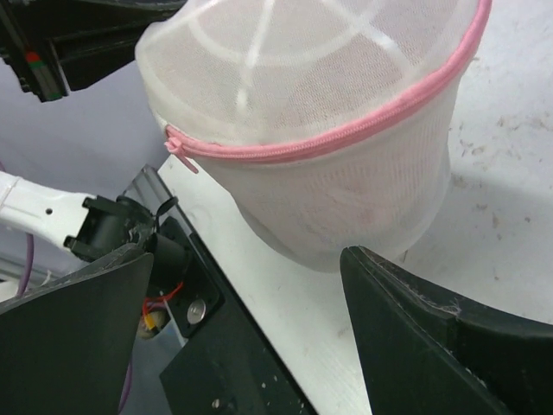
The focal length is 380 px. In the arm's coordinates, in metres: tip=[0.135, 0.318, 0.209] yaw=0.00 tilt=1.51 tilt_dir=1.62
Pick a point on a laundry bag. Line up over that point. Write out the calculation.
Laundry bag: at (301, 88)
Going straight down, the gripper lands at: (421, 356)
Offset right in the picture ≈ 0.043 m (measured parallel to the ground, though from here the point appears left of the landing spot)
Offset up in the picture ≈ 0.049 m
Picture right, in the arm's axes = (cos(yaw), sin(yaw)) = (cos(0.00), sin(0.00)) = (1.000, 0.000)
Picture up, in the arm's axes = (-sin(yaw), cos(yaw)) = (0.000, 1.000)
Move = offset right × picture right + offset up × picture up = 0.043 × (1.000, 0.000) + 0.049 × (0.000, 1.000) = (0.043, 0.049) m
Goal = tip + move = (0.135, 0.318) + (0.043, 0.049) = (0.178, 0.367) m
Distance to move = √(0.043² + 0.049²) = 0.065 m
Lined up already (within 0.02 m)? 0.065 ≥ 0.02, so no
